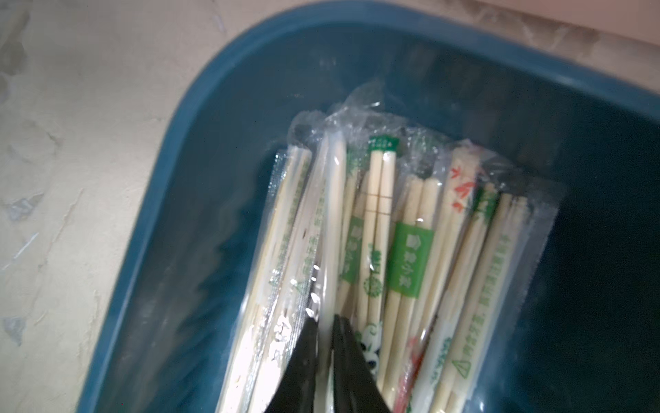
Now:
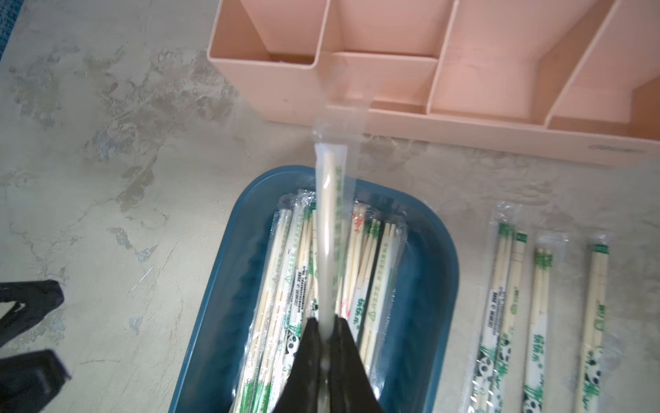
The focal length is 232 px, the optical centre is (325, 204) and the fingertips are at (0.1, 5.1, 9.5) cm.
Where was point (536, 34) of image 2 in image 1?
out of view
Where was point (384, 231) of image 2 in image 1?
[502, 210]
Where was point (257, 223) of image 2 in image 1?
[242, 168]
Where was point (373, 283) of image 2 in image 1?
[471, 310]
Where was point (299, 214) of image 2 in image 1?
[329, 158]
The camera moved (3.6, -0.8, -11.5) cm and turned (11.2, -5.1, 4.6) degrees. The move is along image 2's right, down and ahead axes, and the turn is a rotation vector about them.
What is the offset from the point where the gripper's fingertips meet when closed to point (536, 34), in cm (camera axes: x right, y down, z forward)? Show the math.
In image 1: out of view, so can't triangulate
Estimated depth ≈ 16.8 cm
Right of the camera ≈ 15.3 cm
Down from the camera ≈ -11.5 cm
From the fingertips = (right, down, depth) - fingertips = (15.3, -11.5, 16.8) - (0.1, 5.1, 9.5) = (15.2, -16.6, 7.3) cm
Between the fingers? no
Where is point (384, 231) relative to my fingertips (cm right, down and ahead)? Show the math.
In image 1: (502, 210)
Lens distortion: small
With the camera's turn undone = (502, 210) rotated by (-11.2, 5.1, -4.6) degrees = (543, 242)
Parallax in x = 543 - 384 = 159 px
Pixels from centre = 543 - 325 = 218 px
Depth = (focal length * move right - pixels from centre * move ahead) / parallax = (232 * 3.6 - 218 * (-11.5)) / 159 = (835.2 - (-2507)) / 159 = 3342.2 / 159 = 21.0 cm
Right of the camera ≈ 5.3 cm
Down from the camera ≈ 2.2 cm
From the fingertips = (right, down, depth) - fingertips = (5.3, 2.2, 21.0) - (0.1, 5.1, 9.5) = (5.2, -2.9, 11.5) cm
Between the fingers? no
